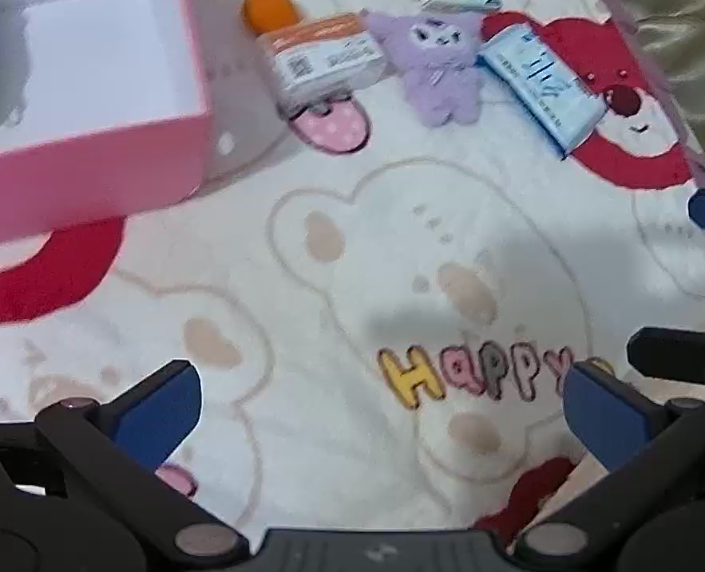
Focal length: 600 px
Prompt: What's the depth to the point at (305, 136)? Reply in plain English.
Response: From the lens, the point at (305, 136) is about 43.2 centimeters away.

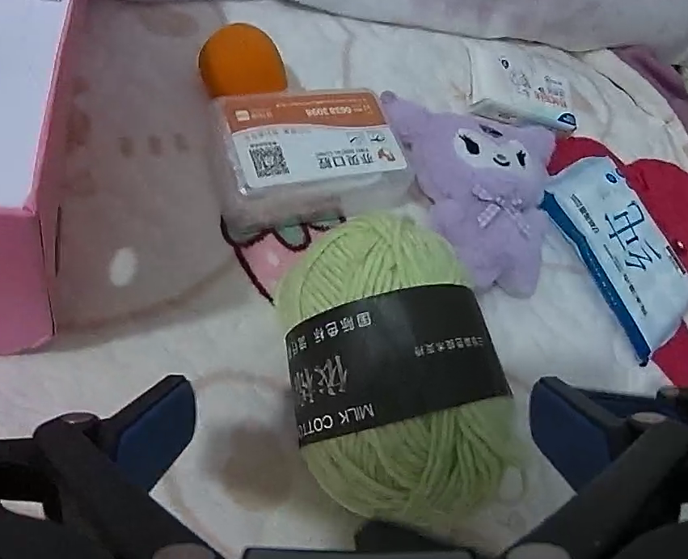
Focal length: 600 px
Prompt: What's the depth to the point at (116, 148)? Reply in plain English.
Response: From the lens, the point at (116, 148) is about 26.4 centimeters away.

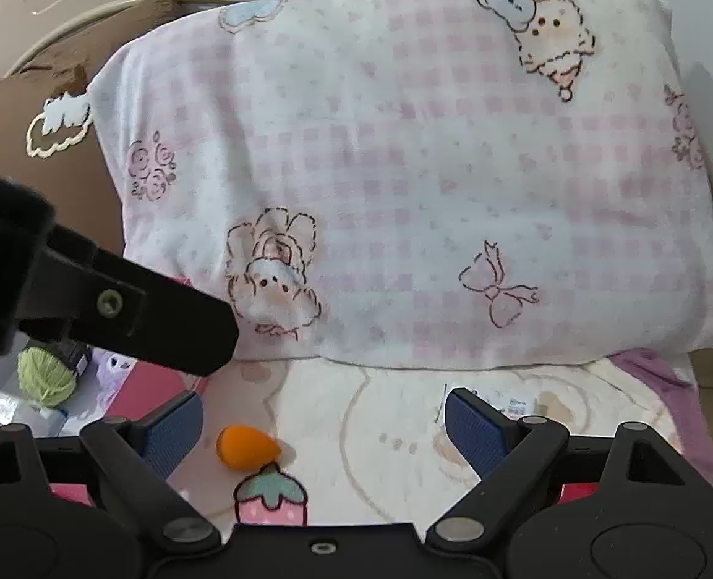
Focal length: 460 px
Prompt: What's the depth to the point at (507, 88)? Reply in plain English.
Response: From the lens, the point at (507, 88) is about 36.8 centimeters away.

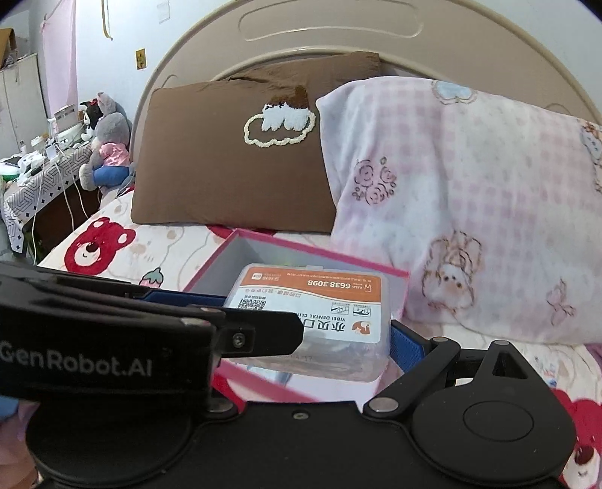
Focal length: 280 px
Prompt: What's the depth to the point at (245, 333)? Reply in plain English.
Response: From the lens, the point at (245, 333) is about 9.2 centimeters away.

